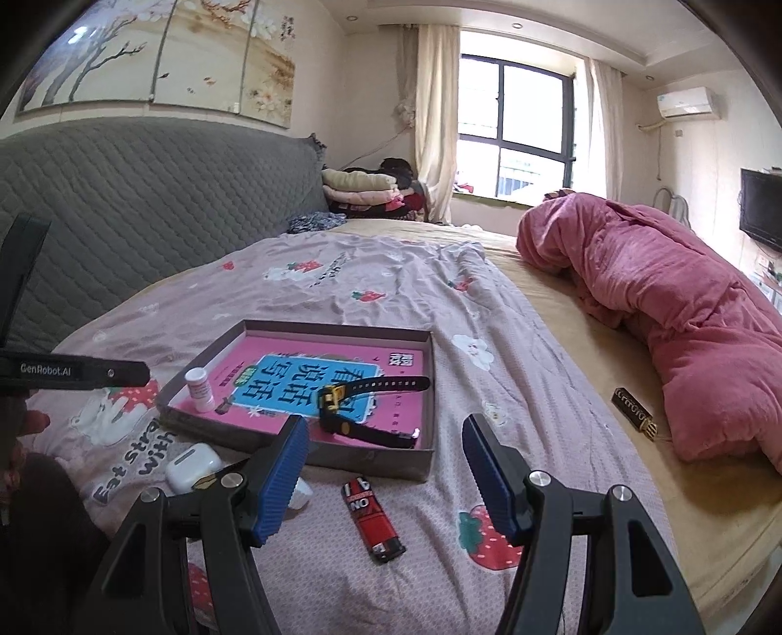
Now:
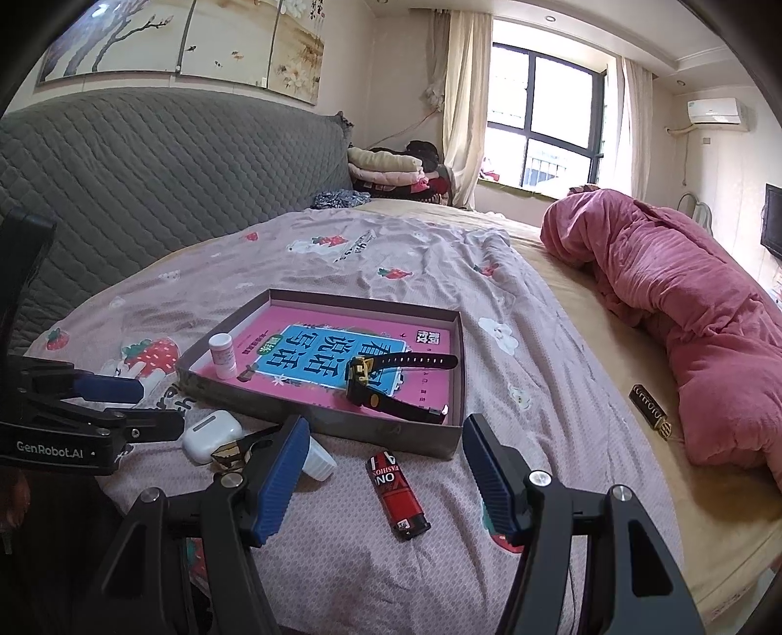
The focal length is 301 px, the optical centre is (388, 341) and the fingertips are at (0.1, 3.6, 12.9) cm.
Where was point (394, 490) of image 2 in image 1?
[368, 515]
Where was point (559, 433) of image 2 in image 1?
[538, 446]
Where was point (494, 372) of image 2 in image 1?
[468, 390]
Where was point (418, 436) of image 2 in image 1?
[391, 461]
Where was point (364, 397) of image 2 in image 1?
[336, 425]
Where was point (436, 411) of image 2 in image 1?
[406, 435]
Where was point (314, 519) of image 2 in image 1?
[292, 546]
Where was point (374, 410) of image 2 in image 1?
[346, 437]
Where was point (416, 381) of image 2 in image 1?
[389, 405]
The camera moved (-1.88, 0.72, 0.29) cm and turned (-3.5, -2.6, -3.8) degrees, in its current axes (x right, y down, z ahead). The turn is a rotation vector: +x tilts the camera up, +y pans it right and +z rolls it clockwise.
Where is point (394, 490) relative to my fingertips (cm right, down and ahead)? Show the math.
In image 1: (368, 515)
Lens distortion: too large to triangulate
Depth ≈ 21.1 cm
Right of the camera ≈ 0.5 cm
Down from the camera ≈ 11.4 cm
From the fingertips = (right, down, depth) - fingertips = (0.5, 11.4, 21.1) - (0.1, 3.6, 12.9) = (0.4, 7.8, 8.2) cm
If I closed now, would that point be between the fingertips? no
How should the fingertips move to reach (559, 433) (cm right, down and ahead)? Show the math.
In image 1: (538, 446)
Lens distortion: too large to triangulate
Depth ≈ 27.0 cm
Right of the camera ≈ 18.1 cm
Down from the camera ≈ 9.7 cm
From the fingertips = (right, down, depth) - fingertips = (18.1, 9.7, 27.0) - (0.1, 3.6, 12.9) = (18.0, 6.1, 14.1) cm
If I closed now, would that point be between the fingertips? no
